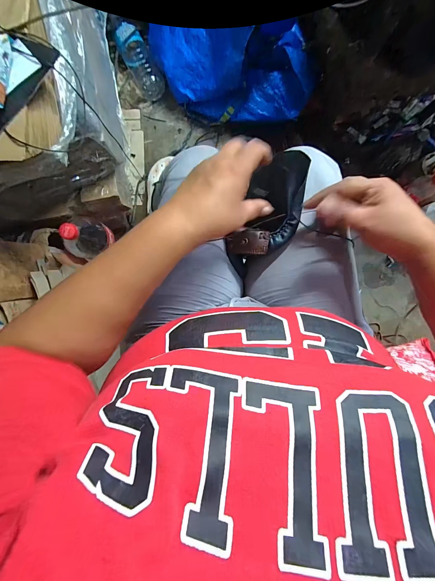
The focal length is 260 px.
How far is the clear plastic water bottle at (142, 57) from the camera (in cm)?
76.3
